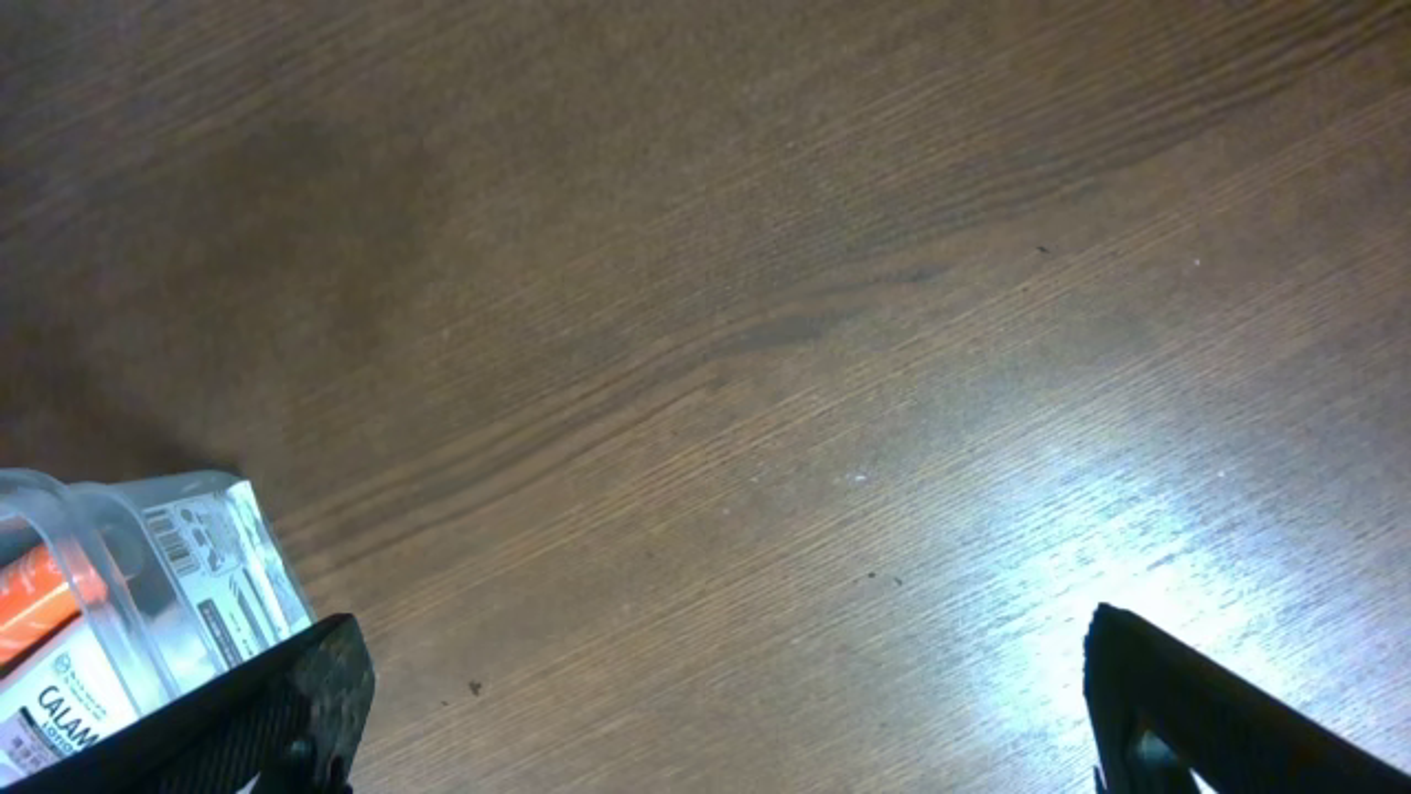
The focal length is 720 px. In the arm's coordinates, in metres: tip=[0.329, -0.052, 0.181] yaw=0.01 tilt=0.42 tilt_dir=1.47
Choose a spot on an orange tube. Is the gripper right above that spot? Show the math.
Orange tube: at (36, 598)
Spot straight below the gripper: (677, 475)
Offset right in the image ≈ -0.222 m
Offset up in the image ≈ -0.041 m
Image right, in the arm's axes = (cos(yaw), sin(yaw)) = (cos(0.01), sin(0.01)) = (1.000, 0.010)
Image up, in the arm's axes = (-sin(yaw), cos(yaw)) = (-0.010, 1.000)
Move = offset right * image right + offset up * image up = -0.222 * (1.000, 0.010) + (-0.041) * (-0.010, 1.000) = (-0.222, -0.043) m
Goal = tip + move = (0.329, -0.052) + (-0.222, -0.043) = (0.107, -0.095) m
Distance to move = sqrt((-0.222)^2 + (-0.043)^2) = 0.226 m
Lined up (within 0.02 m)? 0.226 >= 0.02, so no
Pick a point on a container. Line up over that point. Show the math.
Container: at (192, 605)
Spot straight below the gripper: (677, 475)
Offset right in the image ≈ -0.146 m
Offset up in the image ≈ -0.033 m
Image right, in the arm's axes = (cos(yaw), sin(yaw)) = (cos(0.01), sin(0.01)) = (1.000, 0.010)
Image up, in the arm's axes = (-sin(yaw), cos(yaw)) = (-0.010, 1.000)
Move = offset right * image right + offset up * image up = -0.146 * (1.000, 0.010) + (-0.033) * (-0.010, 1.000) = (-0.146, -0.034) m
Goal = tip + move = (0.329, -0.052) + (-0.146, -0.034) = (0.183, -0.086) m
Distance to move = sqrt((-0.146)^2 + (-0.034)^2) = 0.150 m
Lined up before moving (within 0.02 m)? 0.150 >= 0.02, so no
